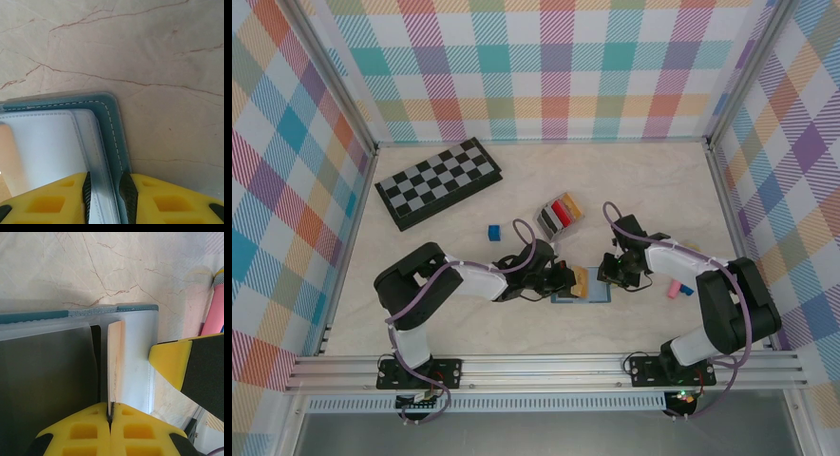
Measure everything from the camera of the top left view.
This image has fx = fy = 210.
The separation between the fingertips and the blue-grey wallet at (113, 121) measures 1.2 inches.
